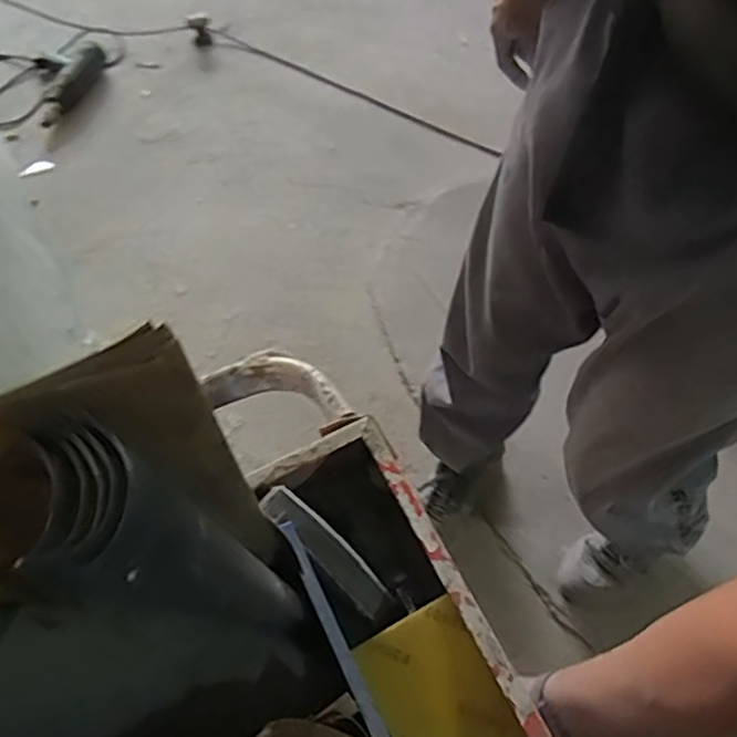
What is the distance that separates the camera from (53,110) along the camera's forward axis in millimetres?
1554

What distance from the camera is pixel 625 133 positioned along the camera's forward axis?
0.519 metres

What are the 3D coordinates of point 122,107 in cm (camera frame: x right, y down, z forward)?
(-60.0, -63.6, 161.1)

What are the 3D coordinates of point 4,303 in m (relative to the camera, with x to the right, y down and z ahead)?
(-0.743, -0.132, 1.349)

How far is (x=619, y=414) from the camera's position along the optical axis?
62.9 cm

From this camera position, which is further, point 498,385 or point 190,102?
point 190,102

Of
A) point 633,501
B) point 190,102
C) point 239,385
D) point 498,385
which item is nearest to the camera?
point 239,385

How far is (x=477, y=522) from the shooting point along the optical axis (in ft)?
3.480

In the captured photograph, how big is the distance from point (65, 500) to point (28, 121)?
1730 millimetres

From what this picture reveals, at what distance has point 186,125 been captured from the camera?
160.5 cm

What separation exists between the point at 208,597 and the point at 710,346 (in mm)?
445

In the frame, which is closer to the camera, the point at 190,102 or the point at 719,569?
the point at 719,569

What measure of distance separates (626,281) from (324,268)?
2.919ft

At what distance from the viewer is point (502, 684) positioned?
339mm

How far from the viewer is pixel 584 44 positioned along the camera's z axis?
0.526 m

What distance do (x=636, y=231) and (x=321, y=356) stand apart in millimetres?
789

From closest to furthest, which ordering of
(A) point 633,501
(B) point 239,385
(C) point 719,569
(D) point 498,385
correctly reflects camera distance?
1. (B) point 239,385
2. (A) point 633,501
3. (D) point 498,385
4. (C) point 719,569

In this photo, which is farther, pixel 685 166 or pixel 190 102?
pixel 190 102

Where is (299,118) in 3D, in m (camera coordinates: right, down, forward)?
(-0.167, -0.602, 1.593)

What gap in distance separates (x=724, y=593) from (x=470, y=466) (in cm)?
62.5

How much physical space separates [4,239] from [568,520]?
1.223 meters

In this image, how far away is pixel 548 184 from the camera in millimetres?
565

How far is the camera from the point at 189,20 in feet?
5.688
